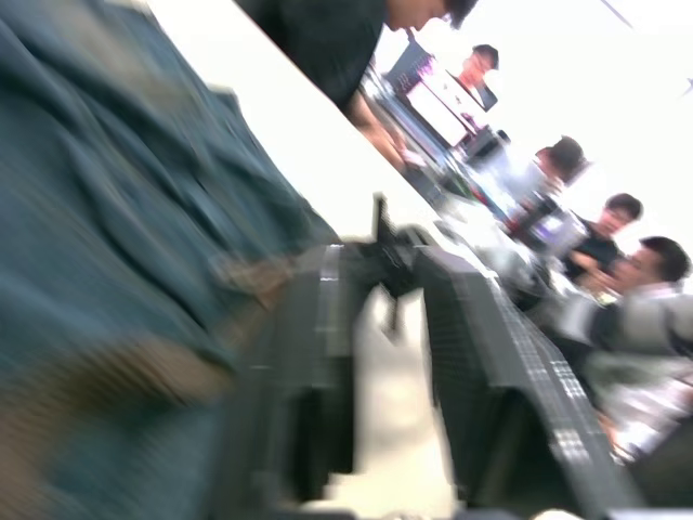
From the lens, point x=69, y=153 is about 26.9 centimeters away.
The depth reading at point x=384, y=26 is 103.9 centimeters.
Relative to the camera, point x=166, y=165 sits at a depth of 33.4 centimeters.
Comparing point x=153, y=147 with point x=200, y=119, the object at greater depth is point x=200, y=119.
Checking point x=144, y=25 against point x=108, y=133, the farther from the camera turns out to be point x=144, y=25.
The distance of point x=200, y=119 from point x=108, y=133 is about 13.4 centimeters.
